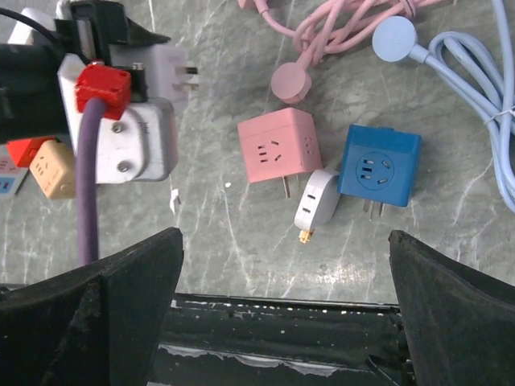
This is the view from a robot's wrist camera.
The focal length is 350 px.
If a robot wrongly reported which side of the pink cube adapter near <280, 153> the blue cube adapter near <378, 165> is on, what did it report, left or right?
left
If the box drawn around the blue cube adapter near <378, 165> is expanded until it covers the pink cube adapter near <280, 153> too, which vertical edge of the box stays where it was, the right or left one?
right
